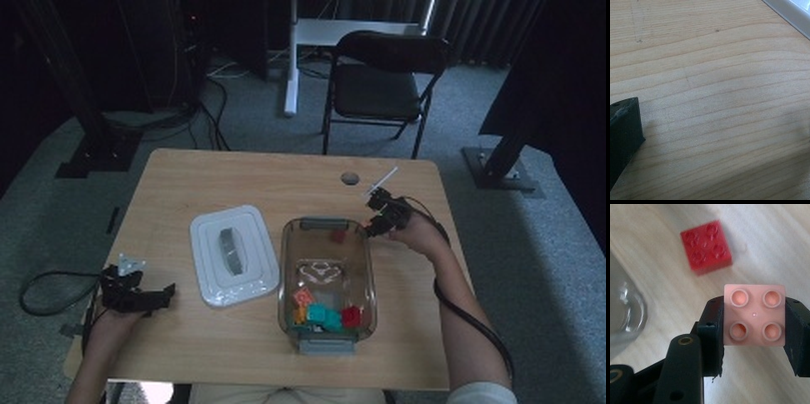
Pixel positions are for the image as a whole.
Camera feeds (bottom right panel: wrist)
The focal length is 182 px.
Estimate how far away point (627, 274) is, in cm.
15.3
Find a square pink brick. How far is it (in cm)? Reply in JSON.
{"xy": [755, 315], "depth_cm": 10.2}
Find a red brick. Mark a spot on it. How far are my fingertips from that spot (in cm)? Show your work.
Where the fingertips would meet: at (749, 314), depth ≈ 11.2 cm
Red brick: at (707, 245), depth ≈ 13.4 cm
Forward = object depth - fingertip depth = 13.4 - 11.2 = 2.2 cm
Right of the fingertips ≈ -2.9 cm
Down from the fingertips ≈ -5.0 cm
Straight-line distance = √(forward² + right² + down²) = √(2.2² + (-2.9)² + (-5.0)²) = 6.2 cm
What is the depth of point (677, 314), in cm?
14.9
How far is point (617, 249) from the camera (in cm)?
15.6
